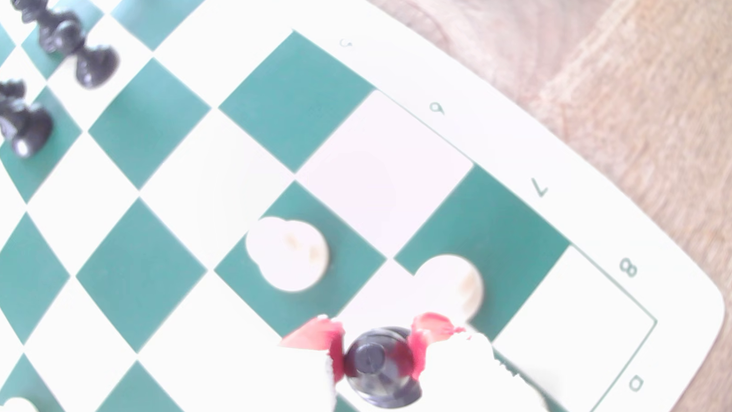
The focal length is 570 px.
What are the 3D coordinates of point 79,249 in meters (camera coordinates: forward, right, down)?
(0.166, -0.096, 0.014)

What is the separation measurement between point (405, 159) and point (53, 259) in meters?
0.124

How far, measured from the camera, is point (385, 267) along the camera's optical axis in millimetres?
154

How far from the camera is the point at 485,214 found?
0.155 m

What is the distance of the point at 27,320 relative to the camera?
0.531ft

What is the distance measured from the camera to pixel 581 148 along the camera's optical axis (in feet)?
0.517

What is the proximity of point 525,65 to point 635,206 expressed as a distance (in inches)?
2.20

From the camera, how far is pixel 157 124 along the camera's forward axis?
175 mm

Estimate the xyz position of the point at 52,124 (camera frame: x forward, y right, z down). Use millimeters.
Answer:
(181, -119, -32)

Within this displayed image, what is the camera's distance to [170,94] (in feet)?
0.581

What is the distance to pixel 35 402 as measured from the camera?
0.154 meters

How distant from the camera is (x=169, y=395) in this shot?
0.493ft

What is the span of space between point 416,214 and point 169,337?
81 mm

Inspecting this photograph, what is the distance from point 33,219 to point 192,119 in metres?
0.073

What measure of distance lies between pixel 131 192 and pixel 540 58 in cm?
13.9

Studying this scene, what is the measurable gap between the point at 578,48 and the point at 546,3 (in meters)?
0.020

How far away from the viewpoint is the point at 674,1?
6.65 inches

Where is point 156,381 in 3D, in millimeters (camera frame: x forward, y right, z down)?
(152, -63, 53)
